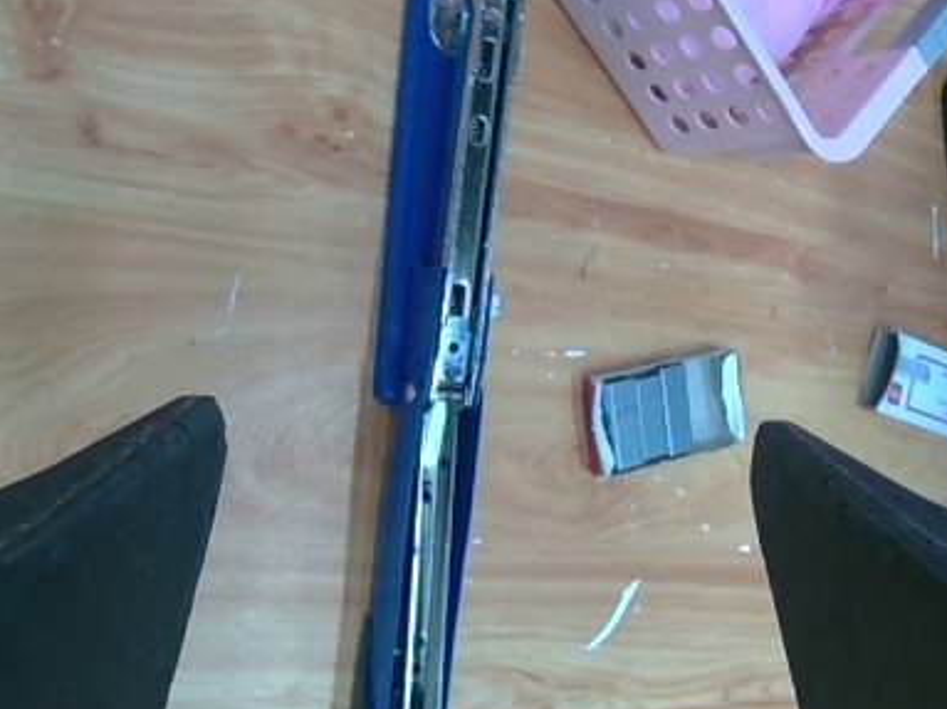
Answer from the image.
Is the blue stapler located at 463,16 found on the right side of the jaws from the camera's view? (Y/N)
N.
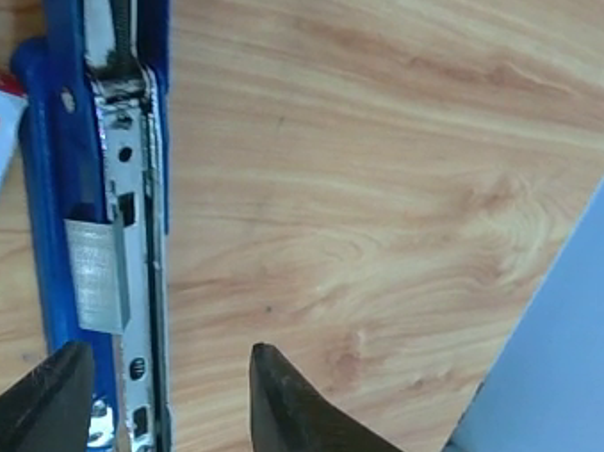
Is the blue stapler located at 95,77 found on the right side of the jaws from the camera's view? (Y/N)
N.
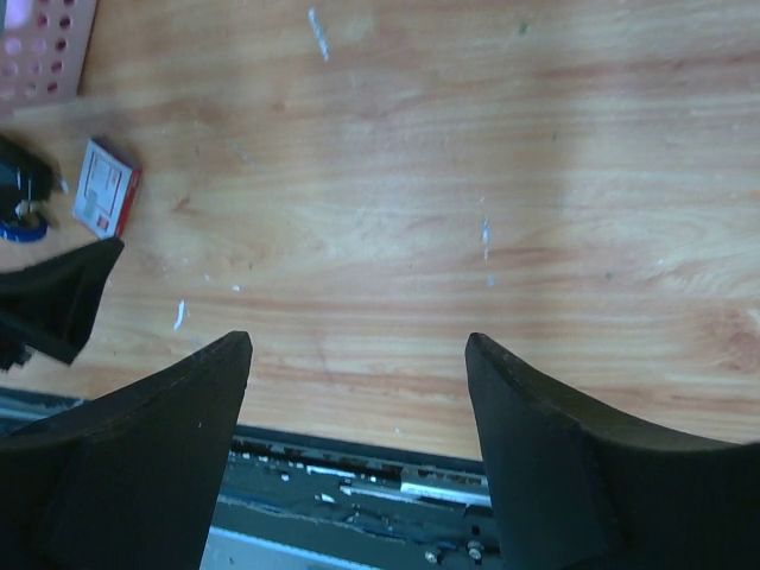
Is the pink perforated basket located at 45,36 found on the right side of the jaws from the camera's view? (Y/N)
N.
